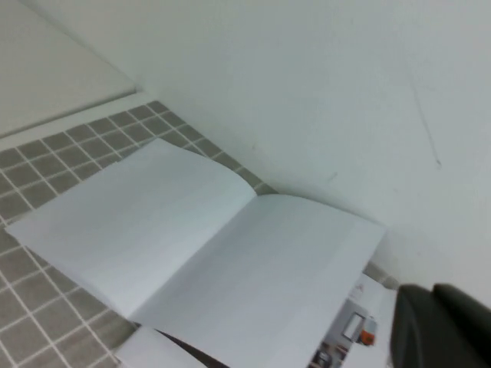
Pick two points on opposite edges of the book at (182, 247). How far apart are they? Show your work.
Physical size ≈ 38.5 cm
Edge pixels: (57, 197), (338, 309)
Apparent size = sqrt((338 - 57)^2 + (309 - 197)^2) = 302 px
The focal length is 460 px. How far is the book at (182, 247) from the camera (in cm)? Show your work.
Distance = focal length * physical size / apparent size = 460 * 38.5 / 302 = 58.6 cm
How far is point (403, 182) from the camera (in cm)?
55.5
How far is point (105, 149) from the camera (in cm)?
69.4
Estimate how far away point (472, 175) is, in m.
0.483
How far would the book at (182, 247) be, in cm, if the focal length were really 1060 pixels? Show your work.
Distance = focal length * physical size / apparent size = 1060 * 38.5 / 302 = 135.1 cm
